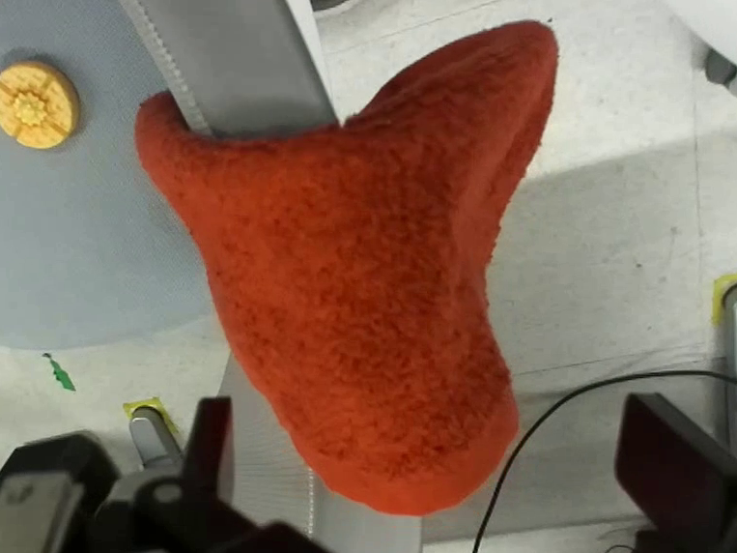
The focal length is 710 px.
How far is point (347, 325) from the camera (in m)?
0.178
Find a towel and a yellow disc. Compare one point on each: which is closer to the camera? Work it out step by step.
Towel: pixel (339, 216), depth ≈ 16.2 cm
Yellow disc: pixel (35, 100), depth ≈ 61.6 cm
Comparison: 16.2 < 61.6
Closer to the camera: towel
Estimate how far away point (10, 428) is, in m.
1.524
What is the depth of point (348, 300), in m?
0.174
